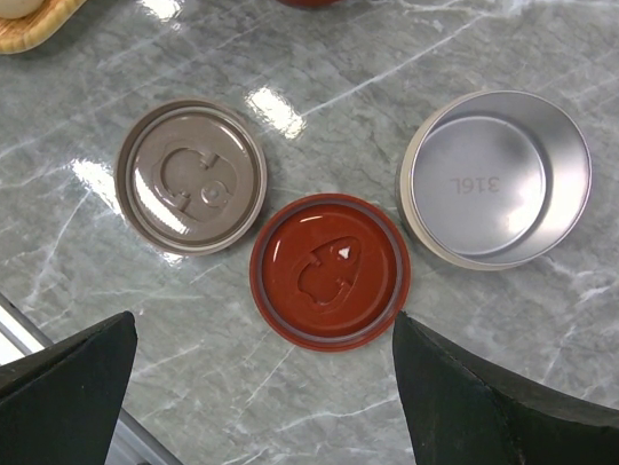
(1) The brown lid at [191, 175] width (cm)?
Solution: roughly 11.4 cm
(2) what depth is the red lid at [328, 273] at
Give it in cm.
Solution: roughly 34.2 cm
